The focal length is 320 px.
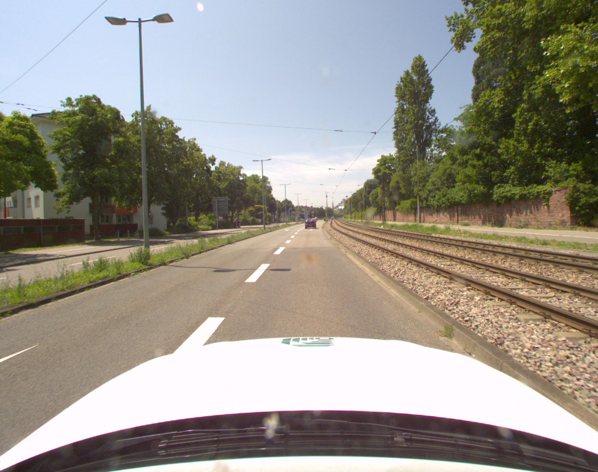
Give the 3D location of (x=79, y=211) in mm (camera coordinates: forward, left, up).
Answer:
(39905, 27190, 3079)

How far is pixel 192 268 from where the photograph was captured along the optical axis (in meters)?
10.8

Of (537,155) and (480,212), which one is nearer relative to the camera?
(537,155)

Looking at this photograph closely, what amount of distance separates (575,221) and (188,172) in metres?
34.3

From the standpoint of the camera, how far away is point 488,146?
79.4 ft

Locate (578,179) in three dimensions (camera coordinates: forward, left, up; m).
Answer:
(18.19, -16.20, 3.23)

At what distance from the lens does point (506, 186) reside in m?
22.6

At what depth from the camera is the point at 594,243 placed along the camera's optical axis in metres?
11.1

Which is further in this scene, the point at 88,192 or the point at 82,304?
the point at 88,192

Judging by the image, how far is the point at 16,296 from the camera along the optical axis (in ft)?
20.0

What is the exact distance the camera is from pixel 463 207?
29990 millimetres

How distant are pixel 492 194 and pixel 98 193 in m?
32.7

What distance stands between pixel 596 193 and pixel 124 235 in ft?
158

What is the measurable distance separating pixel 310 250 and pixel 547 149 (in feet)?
53.4

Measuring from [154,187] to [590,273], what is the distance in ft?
114

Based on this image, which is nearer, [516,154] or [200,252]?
[200,252]

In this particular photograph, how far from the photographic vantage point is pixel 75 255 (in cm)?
1808

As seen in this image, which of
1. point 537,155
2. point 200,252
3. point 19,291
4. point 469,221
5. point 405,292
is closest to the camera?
point 405,292

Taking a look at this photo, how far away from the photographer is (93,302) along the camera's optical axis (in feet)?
21.2

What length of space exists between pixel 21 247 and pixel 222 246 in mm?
16466

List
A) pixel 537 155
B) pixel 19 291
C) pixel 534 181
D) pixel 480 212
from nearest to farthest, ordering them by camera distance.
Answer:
pixel 19 291 < pixel 534 181 < pixel 537 155 < pixel 480 212

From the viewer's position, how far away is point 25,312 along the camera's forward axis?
576 centimetres

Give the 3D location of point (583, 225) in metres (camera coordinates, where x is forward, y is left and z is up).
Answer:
(16.49, -14.78, 0.55)
